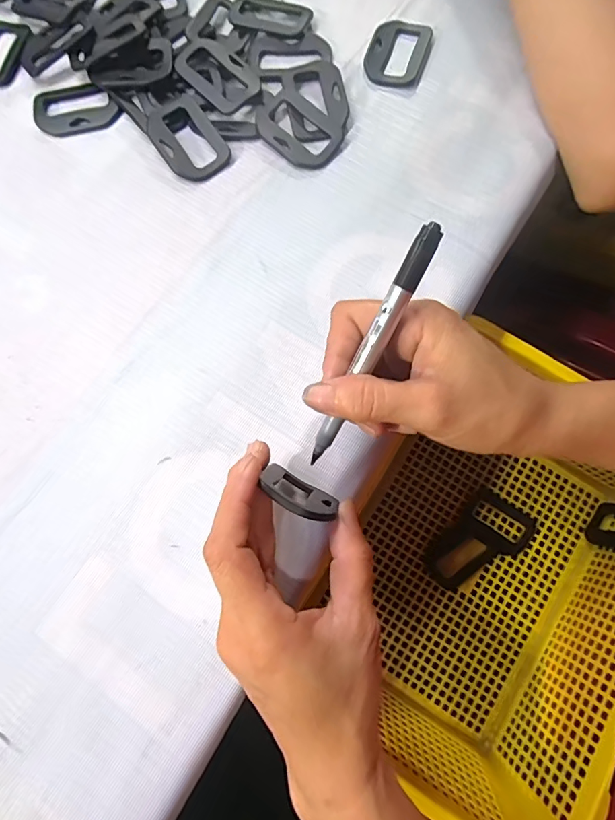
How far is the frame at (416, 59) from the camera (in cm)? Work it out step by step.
Opposite edges: (364, 55), (429, 55)
Real span ≈ 4.8 cm
Span in the image = 429 − 364 = 65 px
Focal length ≈ 460 px
Depth = focal length × real span / span in the image = 460 × 4.8 / 65 = 34.0 cm
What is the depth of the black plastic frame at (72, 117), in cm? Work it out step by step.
Opposite edges: (34, 120), (117, 104)
Real span ≈ 6.1 cm
Span in the image = √((117 − 34)² + (120 − 104)²) = 85 px
Depth = focal length × real span / span in the image = 460 × 6.1 / 85 = 33.0 cm
